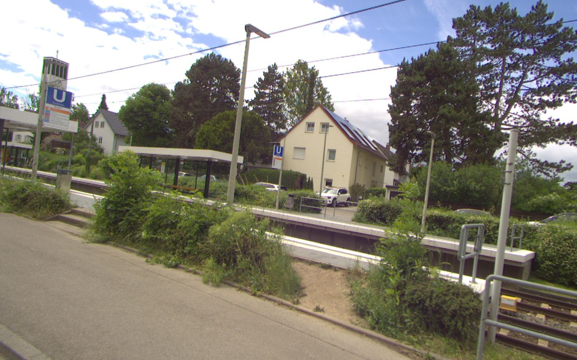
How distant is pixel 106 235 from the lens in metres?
7.47

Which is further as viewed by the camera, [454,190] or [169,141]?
[169,141]

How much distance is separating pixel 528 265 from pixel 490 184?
1306 cm

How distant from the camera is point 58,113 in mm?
12454

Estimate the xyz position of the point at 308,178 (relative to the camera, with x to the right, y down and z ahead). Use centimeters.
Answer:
(215, -18, 3883)

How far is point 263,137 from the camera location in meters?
40.6

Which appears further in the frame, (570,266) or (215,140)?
(215,140)

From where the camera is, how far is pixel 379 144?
58.6 metres

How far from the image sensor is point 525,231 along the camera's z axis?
13445mm

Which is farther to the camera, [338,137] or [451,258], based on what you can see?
[338,137]

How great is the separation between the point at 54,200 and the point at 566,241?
15.5 metres

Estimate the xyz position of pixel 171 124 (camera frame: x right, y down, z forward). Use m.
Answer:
(-15.02, -6.81, 48.53)

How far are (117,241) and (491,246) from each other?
1173cm

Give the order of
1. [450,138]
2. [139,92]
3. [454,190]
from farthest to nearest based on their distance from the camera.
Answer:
[139,92]
[450,138]
[454,190]

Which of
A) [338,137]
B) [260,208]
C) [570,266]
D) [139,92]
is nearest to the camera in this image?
[570,266]

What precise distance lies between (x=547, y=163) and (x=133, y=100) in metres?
51.2

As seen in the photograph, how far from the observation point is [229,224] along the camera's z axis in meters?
5.79

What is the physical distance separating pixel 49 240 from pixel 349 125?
38.4 metres

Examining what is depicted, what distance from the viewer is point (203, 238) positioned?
6.23 metres

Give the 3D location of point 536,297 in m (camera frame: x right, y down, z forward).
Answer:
(6.91, 3.14, 9.75)

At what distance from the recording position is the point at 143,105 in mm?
49518

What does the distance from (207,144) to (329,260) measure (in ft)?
113

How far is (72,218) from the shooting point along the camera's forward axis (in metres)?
9.41
